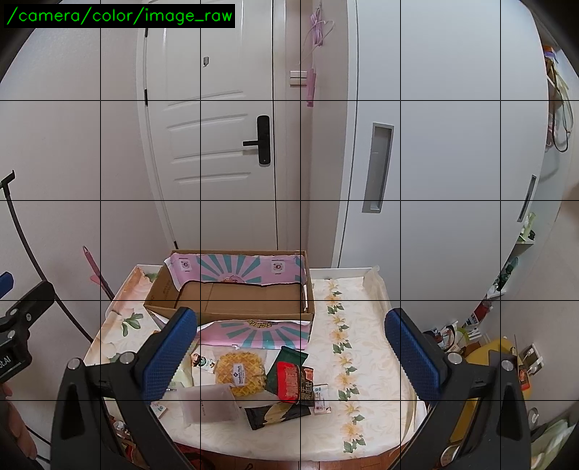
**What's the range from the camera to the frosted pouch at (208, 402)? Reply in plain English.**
The camera is 10.4 in from the frosted pouch at (208, 402).

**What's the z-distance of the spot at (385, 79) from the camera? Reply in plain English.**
Roughly 11.9 in.

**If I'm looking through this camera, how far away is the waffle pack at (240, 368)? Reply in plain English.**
Looks like 13.0 in.

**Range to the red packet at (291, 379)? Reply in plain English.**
The camera is 12.5 in from the red packet at (291, 379).

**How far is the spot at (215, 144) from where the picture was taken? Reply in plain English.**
Approximately 43.2 in.

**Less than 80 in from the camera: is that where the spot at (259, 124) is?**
yes

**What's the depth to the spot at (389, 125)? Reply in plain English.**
The spot at (389, 125) sits about 14.2 in away.

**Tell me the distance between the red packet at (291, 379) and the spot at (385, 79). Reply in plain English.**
I'd say 22.1 in.

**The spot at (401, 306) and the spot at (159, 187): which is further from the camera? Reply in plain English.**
Farther: the spot at (159, 187)

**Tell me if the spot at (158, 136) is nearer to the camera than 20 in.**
no

